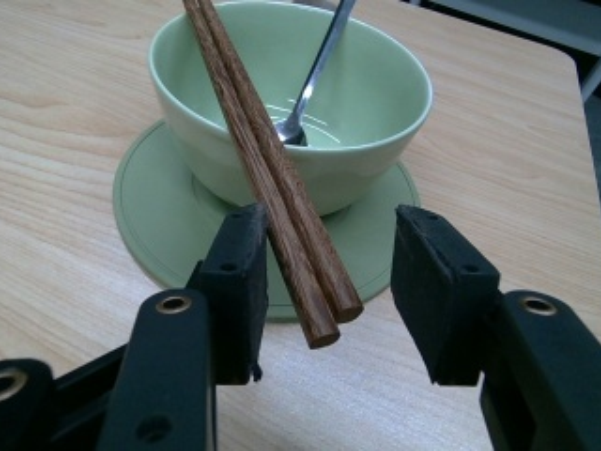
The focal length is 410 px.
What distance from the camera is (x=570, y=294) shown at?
0.203m

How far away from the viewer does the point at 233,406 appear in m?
0.145

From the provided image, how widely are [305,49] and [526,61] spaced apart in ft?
0.880

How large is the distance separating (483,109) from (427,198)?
0.124 m

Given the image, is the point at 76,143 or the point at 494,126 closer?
the point at 76,143

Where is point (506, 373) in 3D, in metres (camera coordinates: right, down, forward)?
(0.035, 0.025, 0.069)

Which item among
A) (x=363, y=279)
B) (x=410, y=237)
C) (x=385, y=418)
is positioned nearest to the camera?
(x=410, y=237)

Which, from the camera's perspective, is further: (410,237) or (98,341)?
(98,341)

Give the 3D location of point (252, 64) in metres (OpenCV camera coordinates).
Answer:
(-0.026, -0.087, 0.220)

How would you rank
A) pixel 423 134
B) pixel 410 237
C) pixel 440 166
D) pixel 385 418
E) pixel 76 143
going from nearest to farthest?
pixel 410 237, pixel 385 418, pixel 76 143, pixel 440 166, pixel 423 134

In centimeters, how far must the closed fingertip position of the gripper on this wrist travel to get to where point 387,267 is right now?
8.7

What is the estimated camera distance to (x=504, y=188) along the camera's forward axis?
250 millimetres

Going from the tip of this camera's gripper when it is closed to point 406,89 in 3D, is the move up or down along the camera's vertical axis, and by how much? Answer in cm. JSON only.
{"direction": "up", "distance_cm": 7.1}

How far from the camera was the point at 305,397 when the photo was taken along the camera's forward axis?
0.151m

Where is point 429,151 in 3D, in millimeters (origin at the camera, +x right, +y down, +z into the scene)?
(83, -48, 263)

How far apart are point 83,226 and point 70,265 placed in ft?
0.073

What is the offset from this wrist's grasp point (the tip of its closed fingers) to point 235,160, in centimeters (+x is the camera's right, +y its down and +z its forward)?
(-3.1, -2.9, 3.2)

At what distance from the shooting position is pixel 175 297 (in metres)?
0.071

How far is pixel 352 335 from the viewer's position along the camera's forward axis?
170 millimetres

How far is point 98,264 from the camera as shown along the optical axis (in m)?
0.175

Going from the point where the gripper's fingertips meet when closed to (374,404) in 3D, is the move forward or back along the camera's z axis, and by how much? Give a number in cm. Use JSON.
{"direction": "forward", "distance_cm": 4.0}

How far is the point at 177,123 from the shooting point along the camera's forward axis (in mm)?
150

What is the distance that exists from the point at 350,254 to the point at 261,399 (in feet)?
0.250

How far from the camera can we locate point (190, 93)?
195mm

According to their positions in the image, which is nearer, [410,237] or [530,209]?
[410,237]

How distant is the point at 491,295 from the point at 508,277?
149mm

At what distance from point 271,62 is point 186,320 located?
18.9 centimetres
